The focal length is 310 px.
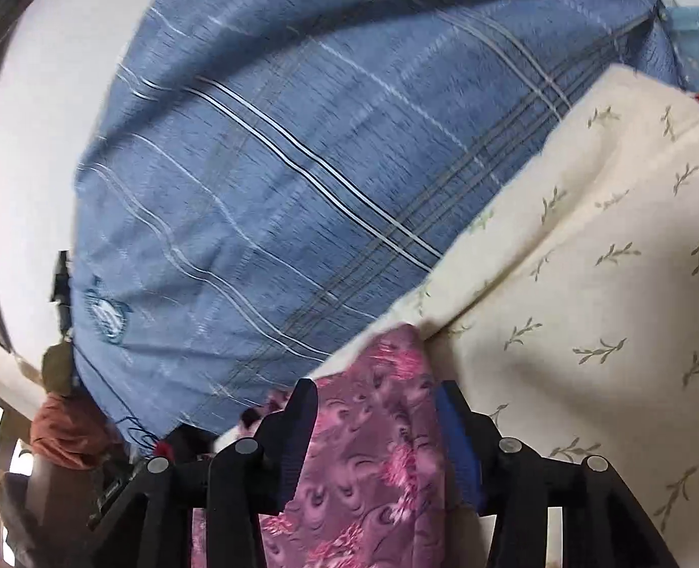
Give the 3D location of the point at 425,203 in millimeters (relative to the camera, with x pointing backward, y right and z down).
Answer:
(-202, 51, -55)

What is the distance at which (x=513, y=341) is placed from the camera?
147mm

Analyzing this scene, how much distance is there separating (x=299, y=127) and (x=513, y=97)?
0.15 metres

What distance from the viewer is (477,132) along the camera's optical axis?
6.70 inches

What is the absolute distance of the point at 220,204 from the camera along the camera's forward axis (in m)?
0.25

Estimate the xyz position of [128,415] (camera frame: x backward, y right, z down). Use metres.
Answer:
(-0.513, -0.495, 0.276)

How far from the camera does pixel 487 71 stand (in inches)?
5.86

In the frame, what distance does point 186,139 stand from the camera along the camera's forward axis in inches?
9.10

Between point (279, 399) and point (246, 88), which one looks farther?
point (279, 399)

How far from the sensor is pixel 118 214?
0.939 ft

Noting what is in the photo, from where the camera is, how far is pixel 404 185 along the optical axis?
200 mm

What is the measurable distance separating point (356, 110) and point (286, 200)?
8.4 centimetres

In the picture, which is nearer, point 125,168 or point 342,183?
point 342,183

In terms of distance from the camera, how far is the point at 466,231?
19.5 cm

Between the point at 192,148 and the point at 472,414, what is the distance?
0.28 m

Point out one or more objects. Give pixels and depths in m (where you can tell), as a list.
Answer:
- cream sheet [619,262]: 0.108 m
- big blue striped pillow [290,171]: 0.217 m
- white wall [37,135]

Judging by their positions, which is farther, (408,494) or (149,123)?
(149,123)

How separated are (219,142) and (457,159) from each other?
7.31 inches
